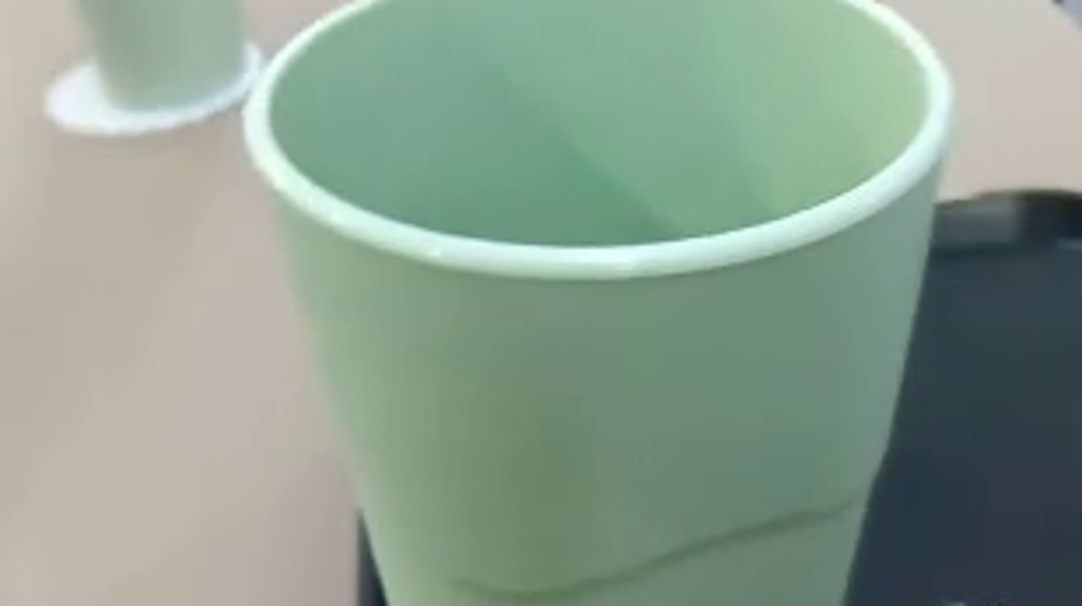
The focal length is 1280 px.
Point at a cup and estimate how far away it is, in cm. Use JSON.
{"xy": [604, 194], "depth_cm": 20.6}
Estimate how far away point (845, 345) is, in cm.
13.6
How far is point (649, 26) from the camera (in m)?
0.191
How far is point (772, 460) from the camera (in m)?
0.140
